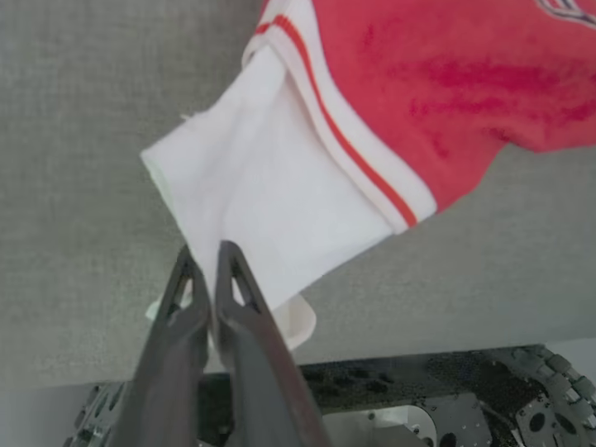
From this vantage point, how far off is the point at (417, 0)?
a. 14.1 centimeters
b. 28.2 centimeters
a
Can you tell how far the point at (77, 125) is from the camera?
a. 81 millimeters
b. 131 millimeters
b
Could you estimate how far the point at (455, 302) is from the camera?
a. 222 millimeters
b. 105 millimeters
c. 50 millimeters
a
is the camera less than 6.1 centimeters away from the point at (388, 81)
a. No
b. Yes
a
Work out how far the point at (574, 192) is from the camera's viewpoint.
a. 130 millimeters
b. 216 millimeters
b
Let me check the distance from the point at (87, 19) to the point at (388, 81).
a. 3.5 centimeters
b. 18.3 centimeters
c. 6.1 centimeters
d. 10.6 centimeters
d
